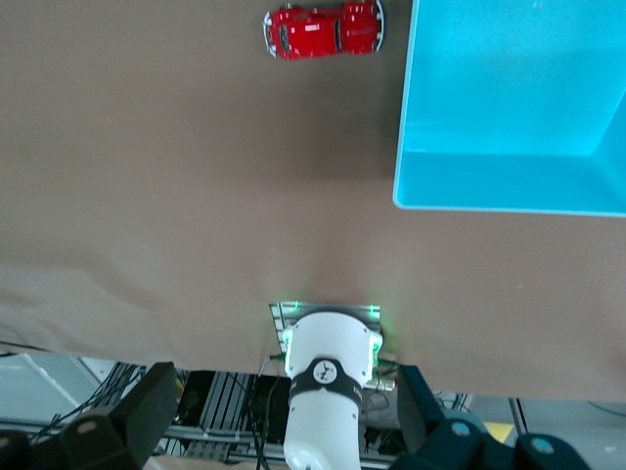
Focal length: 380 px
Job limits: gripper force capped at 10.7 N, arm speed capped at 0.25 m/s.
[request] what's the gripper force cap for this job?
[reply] The gripper force is capped at 10.7 N.
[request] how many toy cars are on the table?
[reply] There is one toy car on the table.
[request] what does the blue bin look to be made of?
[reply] Smooth, shiny plastic
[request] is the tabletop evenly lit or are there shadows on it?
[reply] It's not even, there are soft darker shadows on parts of the tabletop.
[request] How far back from the lens is the toy at (x=324, y=29)?
[reply] The depth is 0.346 m.
[request] What lateral offset do the fingertips have to make up to be aligned with the toy at (x=324, y=29)?
[reply] 0.021 m to the right, more or less.
